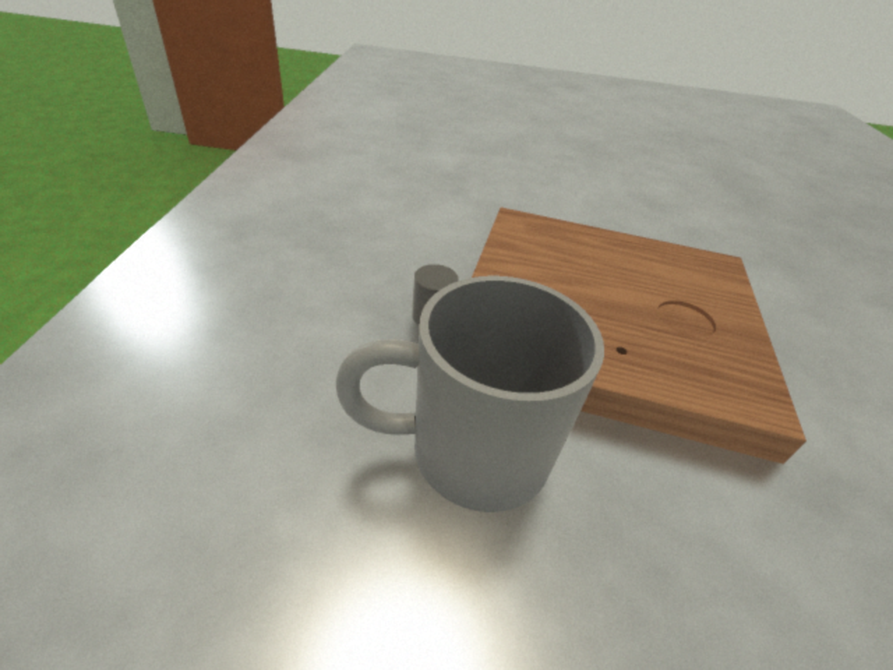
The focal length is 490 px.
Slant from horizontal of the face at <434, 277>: 0 deg
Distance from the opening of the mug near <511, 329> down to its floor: 0.07 m
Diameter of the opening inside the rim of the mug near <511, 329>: 0.06 m
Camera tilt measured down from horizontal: 42 deg
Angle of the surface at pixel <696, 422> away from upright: 0 deg
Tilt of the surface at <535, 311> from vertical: 1 deg
